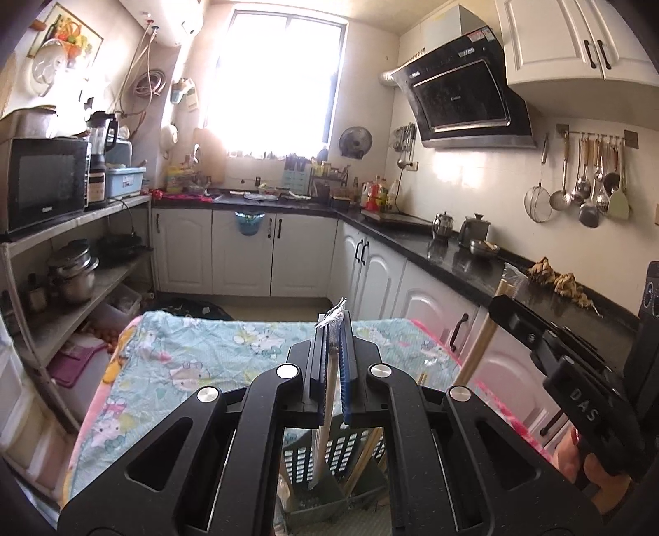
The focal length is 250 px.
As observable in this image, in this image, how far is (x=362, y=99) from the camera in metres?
1.943

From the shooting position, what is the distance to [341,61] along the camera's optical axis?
1792 mm

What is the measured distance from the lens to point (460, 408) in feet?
0.188

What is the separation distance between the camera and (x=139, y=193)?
117.2cm

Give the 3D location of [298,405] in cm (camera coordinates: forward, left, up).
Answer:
(6.9, 0.9, -4.3)

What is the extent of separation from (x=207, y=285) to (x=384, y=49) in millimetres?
2649

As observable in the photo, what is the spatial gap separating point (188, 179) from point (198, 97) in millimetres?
745

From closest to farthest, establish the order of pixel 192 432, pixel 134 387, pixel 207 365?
pixel 192 432 < pixel 134 387 < pixel 207 365

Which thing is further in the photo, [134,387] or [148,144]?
[148,144]

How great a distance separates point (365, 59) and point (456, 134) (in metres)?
1.404

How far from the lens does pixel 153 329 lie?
18.36 inches

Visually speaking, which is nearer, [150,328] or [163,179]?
[150,328]

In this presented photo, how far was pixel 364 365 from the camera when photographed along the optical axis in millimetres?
86

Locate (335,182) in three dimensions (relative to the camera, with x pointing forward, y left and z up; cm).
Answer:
(203.9, -5.6, 66.2)

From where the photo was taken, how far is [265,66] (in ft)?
5.602

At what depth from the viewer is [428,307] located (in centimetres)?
79.0

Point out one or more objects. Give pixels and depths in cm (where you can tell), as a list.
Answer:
- black counter (453,259)
- light-blue cartoon cloth (198,355): 44.6 cm
- dark perforated utensil basket (330,458)

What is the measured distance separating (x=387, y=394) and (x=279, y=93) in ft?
7.754
